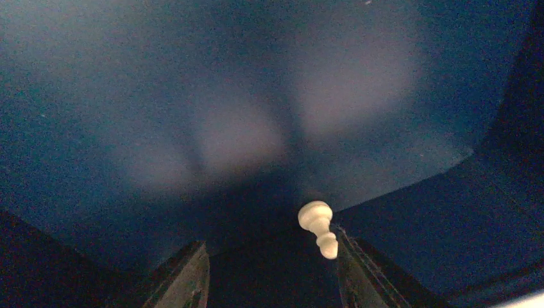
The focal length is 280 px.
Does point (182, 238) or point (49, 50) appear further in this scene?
point (182, 238)

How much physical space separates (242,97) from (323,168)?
0.048 m

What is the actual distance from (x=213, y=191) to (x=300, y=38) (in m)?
0.064

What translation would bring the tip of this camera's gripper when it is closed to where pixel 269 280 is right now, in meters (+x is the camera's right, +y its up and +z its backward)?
(-0.003, -0.020, -0.025)

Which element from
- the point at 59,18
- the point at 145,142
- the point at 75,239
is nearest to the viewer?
the point at 59,18

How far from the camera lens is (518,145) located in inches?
4.27

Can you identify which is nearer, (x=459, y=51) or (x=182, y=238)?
(x=459, y=51)

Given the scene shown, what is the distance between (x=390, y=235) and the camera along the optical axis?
0.389 feet

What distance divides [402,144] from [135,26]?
103 mm

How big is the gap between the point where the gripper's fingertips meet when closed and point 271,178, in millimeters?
30

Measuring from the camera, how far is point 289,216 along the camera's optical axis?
129 mm

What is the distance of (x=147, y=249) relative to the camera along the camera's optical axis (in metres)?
0.123

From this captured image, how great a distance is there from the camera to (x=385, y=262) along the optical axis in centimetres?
7.0

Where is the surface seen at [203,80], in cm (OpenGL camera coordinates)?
(-2.0, 2.2, -7.9)

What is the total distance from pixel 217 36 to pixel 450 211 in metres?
0.116

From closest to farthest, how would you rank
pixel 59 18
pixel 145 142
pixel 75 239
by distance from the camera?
pixel 59 18
pixel 145 142
pixel 75 239

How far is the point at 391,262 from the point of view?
0.070m

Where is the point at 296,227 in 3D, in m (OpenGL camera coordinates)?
(0.011, -0.035, -0.134)

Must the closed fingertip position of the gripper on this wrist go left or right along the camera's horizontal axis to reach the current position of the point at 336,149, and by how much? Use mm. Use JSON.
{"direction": "right", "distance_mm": 23}

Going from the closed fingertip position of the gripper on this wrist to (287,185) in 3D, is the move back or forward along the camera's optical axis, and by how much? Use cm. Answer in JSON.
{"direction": "forward", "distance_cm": 2.0}

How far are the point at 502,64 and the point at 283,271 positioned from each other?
0.117 m

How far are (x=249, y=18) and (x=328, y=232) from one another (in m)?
0.087

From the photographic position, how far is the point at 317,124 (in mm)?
98

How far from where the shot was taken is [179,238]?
0.123 metres

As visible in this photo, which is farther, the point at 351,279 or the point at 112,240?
the point at 112,240

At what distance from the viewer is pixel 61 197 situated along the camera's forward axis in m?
0.094

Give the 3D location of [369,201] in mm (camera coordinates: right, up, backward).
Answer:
(46, -22, -133)
